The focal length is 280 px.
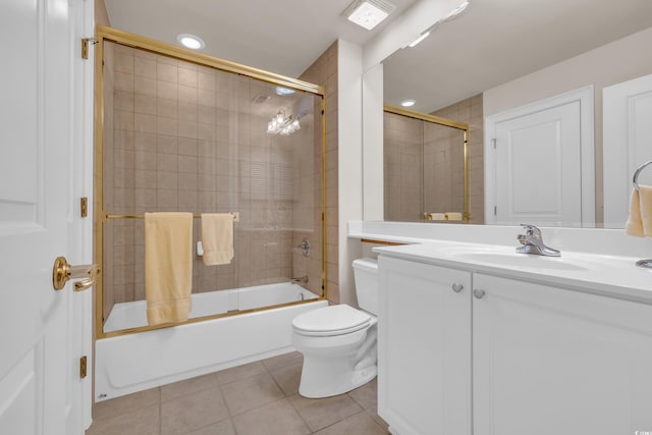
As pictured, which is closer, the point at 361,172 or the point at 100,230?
the point at 100,230

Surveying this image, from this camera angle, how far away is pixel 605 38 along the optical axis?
1109 mm

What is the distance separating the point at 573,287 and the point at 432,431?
694 millimetres

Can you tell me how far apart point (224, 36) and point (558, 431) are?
8.93ft

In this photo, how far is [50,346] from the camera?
54cm

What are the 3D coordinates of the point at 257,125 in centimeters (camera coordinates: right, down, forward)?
(-54, -72, 219)

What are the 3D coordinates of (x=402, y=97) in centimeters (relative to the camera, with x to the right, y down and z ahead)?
(56, -88, 204)

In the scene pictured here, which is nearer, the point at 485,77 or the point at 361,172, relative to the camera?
the point at 485,77

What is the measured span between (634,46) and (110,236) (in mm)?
2628

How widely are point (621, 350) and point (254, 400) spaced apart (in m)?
1.52

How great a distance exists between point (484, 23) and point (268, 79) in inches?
56.5

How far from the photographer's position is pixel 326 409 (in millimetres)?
1429

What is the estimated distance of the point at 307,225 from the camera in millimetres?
2373

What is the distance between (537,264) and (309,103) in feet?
6.41

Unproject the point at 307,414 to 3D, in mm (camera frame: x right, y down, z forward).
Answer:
(-94, 977, 1390)

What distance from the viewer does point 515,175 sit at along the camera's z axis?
1383mm

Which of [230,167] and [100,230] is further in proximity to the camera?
[230,167]

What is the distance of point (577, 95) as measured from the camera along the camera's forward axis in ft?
3.86

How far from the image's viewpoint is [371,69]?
2.18 m

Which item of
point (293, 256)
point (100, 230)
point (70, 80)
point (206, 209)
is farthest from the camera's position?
point (293, 256)

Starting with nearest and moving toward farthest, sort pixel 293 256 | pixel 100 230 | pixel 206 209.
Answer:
pixel 100 230
pixel 206 209
pixel 293 256

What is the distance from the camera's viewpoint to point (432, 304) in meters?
0.99

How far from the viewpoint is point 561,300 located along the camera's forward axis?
2.29 feet
